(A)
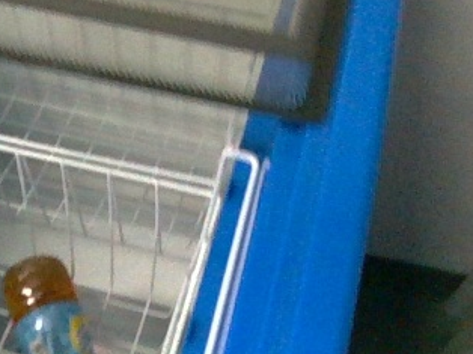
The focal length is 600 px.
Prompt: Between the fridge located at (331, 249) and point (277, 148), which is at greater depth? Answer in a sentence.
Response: I'd go with point (277, 148).

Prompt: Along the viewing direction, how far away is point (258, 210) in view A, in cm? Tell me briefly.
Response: Roughly 32.4 cm.

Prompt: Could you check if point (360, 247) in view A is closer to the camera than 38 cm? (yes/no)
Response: Yes.

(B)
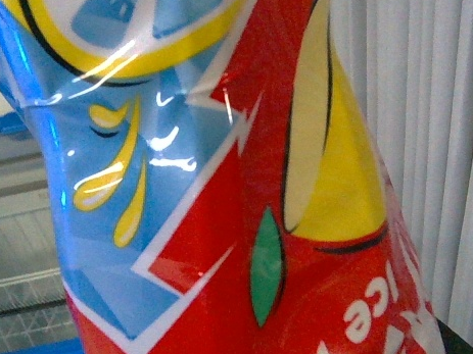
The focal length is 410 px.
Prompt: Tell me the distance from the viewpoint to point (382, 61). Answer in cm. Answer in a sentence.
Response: It's roughly 53.0 cm from the lens.

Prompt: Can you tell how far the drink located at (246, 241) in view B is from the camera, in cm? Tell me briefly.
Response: Somewhere near 5.8 cm.

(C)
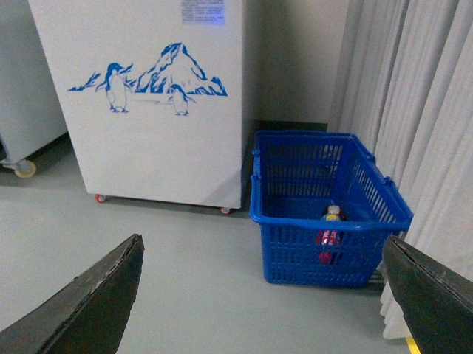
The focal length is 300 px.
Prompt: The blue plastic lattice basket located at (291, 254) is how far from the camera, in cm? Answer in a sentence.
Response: The camera is 68.3 cm from the blue plastic lattice basket located at (291, 254).

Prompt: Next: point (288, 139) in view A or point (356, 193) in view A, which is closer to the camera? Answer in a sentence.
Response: It's point (356, 193) in view A.

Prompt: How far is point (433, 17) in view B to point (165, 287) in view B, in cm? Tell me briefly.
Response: Looks like 45.0 cm.

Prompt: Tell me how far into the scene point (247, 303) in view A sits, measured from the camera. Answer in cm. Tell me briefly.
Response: 29.6 cm.

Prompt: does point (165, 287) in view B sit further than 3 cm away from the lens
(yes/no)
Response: Yes.

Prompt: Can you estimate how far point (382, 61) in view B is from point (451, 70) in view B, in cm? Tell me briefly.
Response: Best guess: 13.3 cm.

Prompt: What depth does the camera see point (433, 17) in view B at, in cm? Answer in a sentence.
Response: Point (433, 17) in view B sits about 41.2 cm away.

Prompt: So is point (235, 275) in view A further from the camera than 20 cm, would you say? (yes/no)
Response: Yes.

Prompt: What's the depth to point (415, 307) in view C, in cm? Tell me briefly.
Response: About 8.5 cm.

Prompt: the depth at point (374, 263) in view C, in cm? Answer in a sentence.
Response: That's 66.5 cm.

